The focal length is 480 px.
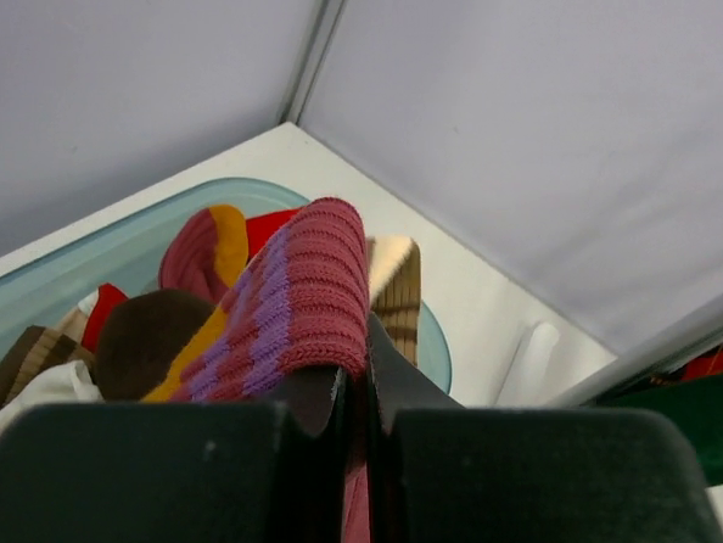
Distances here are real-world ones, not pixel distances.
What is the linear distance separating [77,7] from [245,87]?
0.793ft

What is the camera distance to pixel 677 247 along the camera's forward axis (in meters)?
0.537

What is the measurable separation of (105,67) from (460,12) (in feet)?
1.193

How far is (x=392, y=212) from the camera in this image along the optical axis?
0.610 metres

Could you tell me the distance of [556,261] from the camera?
0.609m

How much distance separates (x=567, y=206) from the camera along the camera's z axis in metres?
0.570

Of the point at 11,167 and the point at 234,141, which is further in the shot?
the point at 234,141

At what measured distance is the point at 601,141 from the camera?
1.702 feet

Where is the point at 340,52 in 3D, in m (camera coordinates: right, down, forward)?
(-0.027, -0.276, 0.601)

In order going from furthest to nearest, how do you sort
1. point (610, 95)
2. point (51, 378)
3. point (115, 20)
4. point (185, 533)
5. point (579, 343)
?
point (579, 343), point (610, 95), point (115, 20), point (51, 378), point (185, 533)

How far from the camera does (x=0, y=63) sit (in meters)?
0.302

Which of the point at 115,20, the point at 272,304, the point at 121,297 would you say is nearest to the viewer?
the point at 272,304

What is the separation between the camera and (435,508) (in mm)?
31

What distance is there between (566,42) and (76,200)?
50.8cm

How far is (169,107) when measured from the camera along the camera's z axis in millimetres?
466

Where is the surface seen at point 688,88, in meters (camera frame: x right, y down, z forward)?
(0.321, -0.180, 0.461)

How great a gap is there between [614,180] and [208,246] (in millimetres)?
448

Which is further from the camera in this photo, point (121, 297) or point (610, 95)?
point (610, 95)

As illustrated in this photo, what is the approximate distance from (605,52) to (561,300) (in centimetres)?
30.1

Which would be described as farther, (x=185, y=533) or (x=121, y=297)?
(x=121, y=297)

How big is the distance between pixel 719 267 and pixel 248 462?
641 mm

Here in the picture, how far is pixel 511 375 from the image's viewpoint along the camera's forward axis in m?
0.481

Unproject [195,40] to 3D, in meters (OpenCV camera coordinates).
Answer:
(-0.152, -0.211, 0.434)
